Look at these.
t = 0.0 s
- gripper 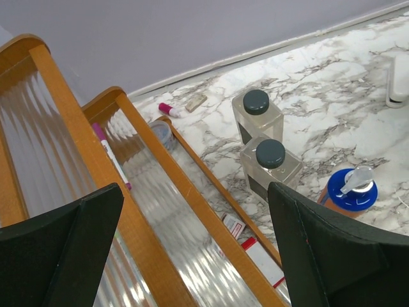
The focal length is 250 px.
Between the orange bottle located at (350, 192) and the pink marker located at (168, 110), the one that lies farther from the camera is the pink marker.
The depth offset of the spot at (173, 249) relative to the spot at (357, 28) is -126 millimetres.
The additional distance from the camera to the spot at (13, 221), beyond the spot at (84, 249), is 101 millimetres.
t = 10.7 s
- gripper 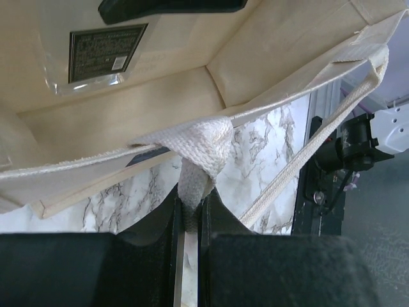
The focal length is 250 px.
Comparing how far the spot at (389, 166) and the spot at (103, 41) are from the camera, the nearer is the spot at (103, 41).
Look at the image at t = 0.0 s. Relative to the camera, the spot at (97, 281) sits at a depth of 116 millimetres.
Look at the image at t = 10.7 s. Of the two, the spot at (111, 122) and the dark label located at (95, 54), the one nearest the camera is the dark label located at (95, 54).
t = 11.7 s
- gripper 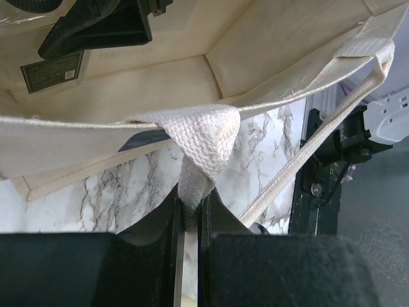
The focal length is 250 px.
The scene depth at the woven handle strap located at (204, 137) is 95 millimetres.
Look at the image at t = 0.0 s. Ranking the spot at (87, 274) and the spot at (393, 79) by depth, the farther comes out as the spot at (393, 79).
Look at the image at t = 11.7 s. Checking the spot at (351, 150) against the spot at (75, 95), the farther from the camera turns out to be the spot at (351, 150).
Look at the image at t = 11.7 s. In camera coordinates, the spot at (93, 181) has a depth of 339 millimetres.
